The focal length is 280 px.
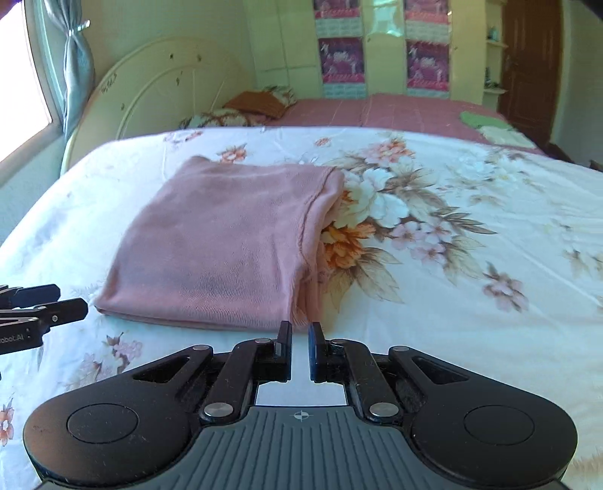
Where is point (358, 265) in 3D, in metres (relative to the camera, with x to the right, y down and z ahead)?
(0.053, 0.003, 0.264)

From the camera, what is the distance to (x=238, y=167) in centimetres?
39.0

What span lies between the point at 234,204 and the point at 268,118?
1495mm

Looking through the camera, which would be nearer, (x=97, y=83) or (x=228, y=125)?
(x=97, y=83)

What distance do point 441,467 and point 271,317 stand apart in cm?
18.0

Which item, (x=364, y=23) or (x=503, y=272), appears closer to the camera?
(x=503, y=272)

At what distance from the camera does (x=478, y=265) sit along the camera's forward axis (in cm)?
24.5

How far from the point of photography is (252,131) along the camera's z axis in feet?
1.840

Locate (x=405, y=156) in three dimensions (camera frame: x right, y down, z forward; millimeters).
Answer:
(169, -172, 418)

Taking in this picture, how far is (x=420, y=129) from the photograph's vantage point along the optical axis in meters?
1.172

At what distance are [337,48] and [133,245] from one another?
242.6cm

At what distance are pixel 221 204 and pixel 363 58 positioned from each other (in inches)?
92.35

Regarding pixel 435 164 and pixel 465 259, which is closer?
pixel 465 259

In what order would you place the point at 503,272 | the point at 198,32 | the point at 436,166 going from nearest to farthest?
the point at 503,272, the point at 436,166, the point at 198,32

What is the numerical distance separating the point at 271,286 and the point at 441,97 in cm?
257.8

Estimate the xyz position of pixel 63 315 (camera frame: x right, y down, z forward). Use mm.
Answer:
(-227, 51, 196)

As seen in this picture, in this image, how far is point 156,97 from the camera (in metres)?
1.091

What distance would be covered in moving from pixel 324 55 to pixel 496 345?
2.519m

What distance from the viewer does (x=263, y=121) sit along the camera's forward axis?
4.982 ft

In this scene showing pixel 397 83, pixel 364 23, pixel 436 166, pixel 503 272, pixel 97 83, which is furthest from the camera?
pixel 397 83

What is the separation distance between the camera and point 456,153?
0.416 metres

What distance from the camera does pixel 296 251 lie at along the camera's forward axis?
23.4 cm

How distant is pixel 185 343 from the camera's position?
220 mm
